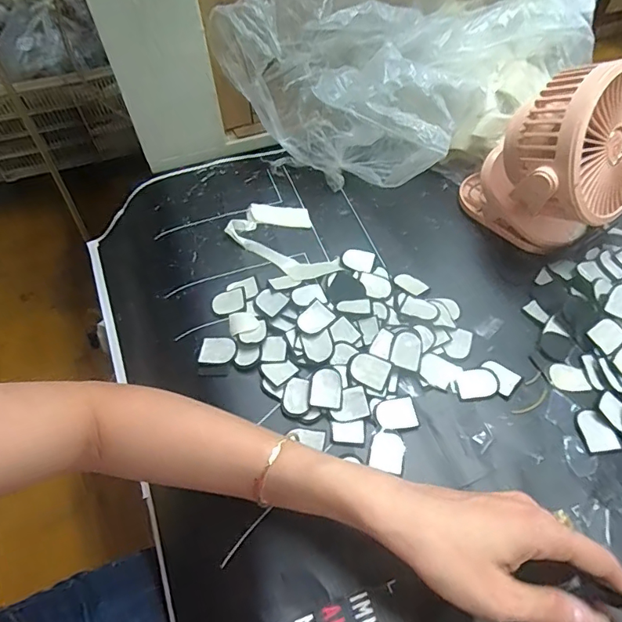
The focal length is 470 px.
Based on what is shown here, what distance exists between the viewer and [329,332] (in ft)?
1.329

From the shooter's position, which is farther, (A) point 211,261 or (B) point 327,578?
(A) point 211,261

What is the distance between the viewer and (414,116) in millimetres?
400

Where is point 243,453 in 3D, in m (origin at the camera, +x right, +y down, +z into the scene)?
(-0.043, 0.089, 0.301)

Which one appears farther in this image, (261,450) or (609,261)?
(609,261)

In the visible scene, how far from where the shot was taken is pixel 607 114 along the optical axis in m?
0.353

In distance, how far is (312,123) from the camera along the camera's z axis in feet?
1.550

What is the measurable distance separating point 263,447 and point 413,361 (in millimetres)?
153

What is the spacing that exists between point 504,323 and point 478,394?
0.254ft

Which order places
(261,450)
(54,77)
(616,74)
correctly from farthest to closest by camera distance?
1. (54,77)
2. (616,74)
3. (261,450)

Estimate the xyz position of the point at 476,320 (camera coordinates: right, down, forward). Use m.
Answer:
(0.148, 0.008, 0.425)

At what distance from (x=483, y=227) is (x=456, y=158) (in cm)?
8.5

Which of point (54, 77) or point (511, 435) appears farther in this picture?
point (54, 77)

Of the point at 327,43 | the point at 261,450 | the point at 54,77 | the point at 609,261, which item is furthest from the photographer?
the point at 54,77

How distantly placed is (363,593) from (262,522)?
0.263 ft

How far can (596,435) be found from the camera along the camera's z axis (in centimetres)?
36.4

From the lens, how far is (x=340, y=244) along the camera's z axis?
0.468 metres

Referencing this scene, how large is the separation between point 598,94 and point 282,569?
40.2 centimetres

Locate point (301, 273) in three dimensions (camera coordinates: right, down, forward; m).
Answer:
(-0.009, -0.036, 0.450)

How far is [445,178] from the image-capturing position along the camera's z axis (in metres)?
0.516

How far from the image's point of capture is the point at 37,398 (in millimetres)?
292

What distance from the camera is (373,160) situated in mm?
519

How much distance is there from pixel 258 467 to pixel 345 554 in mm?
94
